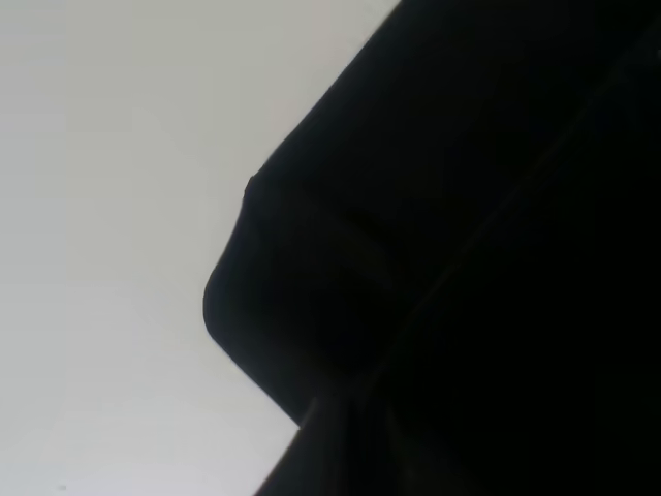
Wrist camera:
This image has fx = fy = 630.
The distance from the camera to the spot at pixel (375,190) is 22.5 centimetres.
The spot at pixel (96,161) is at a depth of 26.4 centimetres.
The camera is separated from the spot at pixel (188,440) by 24.8 centimetres.
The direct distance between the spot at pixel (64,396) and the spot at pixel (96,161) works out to 9.7 centimetres.
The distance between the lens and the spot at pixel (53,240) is 26.6 centimetres.
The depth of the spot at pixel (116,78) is 26.4 centimetres.
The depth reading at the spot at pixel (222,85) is 25.2 centimetres.
